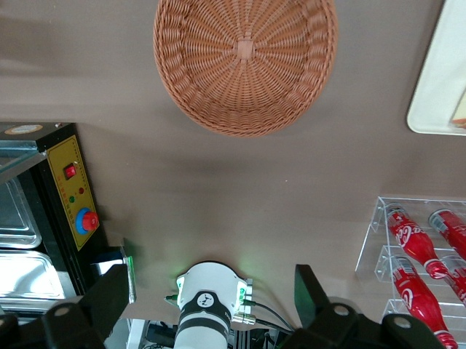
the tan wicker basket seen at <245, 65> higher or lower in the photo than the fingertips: higher
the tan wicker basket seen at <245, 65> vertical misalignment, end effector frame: up by 19.4 cm
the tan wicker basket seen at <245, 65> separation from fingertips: 42.2 cm
